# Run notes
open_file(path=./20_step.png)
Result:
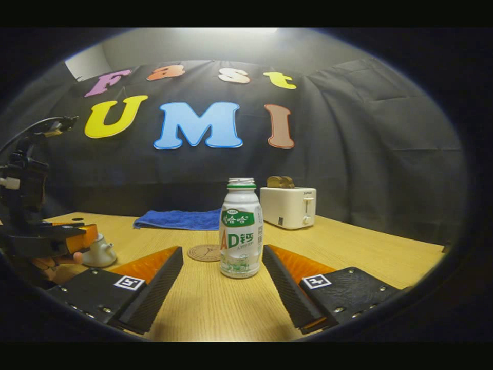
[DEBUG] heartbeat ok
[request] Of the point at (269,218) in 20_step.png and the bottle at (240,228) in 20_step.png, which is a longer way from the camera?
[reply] the point at (269,218) in 20_step.png
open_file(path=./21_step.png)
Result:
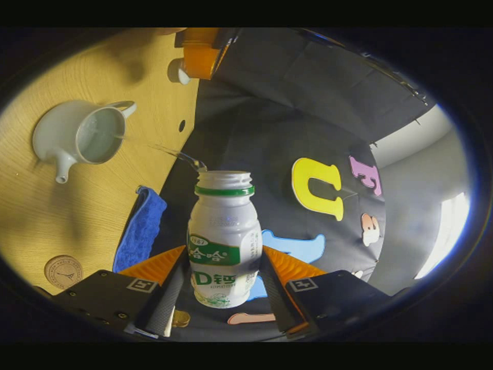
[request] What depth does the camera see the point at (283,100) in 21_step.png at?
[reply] 677mm
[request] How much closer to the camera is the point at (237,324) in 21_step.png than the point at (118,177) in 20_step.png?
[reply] 216mm
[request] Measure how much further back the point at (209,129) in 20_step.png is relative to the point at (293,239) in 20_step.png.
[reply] 278mm
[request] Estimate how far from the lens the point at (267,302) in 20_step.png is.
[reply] 157mm
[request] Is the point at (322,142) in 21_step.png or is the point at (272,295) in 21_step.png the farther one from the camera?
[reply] the point at (322,142) in 21_step.png
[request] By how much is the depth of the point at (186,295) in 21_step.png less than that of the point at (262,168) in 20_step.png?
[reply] 361mm
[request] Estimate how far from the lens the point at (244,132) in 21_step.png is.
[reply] 642mm
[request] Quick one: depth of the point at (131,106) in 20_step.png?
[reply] 607mm
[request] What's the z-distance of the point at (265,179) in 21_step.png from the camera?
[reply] 596mm
